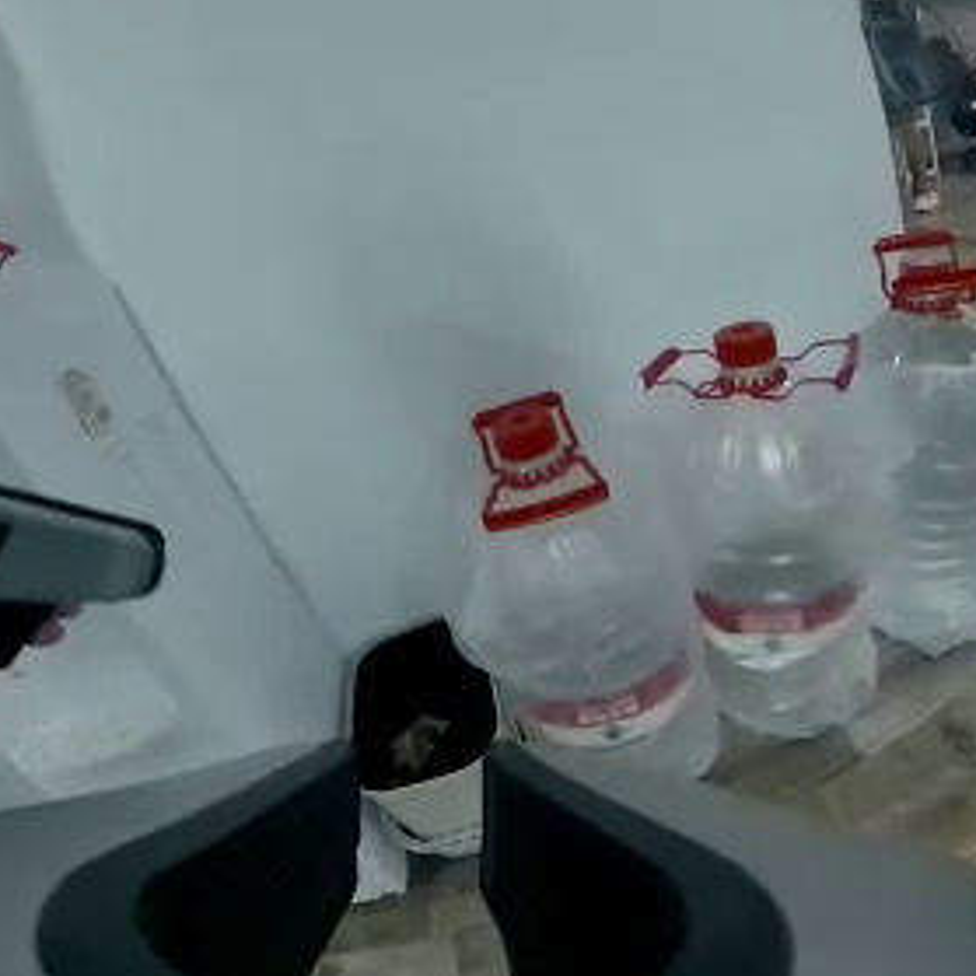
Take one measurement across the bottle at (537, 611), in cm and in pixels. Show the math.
Actual span ≈ 22.3 cm
Endpoints: (456, 639), (675, 566)
Apparent span = sqrt((675 - 456)^2 + (639 - 566)^2) = 231 px
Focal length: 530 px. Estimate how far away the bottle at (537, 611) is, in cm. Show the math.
Depth = focal length * actual span / apparent span = 530 * 22.3 / 231 = 51.2 cm
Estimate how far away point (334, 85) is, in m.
0.462
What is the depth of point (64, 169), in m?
0.458
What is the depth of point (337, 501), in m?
0.661
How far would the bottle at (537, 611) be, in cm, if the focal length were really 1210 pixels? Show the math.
Depth = focal length * actual span / apparent span = 1210 * 22.3 / 231 = 116.8 cm
